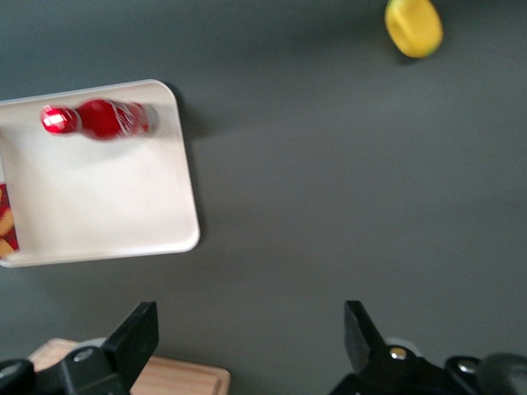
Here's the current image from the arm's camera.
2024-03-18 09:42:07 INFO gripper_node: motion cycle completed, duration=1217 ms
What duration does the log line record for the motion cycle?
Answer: 1217 ms
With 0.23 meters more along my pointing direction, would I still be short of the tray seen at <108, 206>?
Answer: Yep.
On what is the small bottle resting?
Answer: On a tray
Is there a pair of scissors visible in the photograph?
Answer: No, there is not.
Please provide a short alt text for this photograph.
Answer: A robot gripper is positioned above a grey surface holding a light tray with a red bottle, a wooden board and a yellow object.
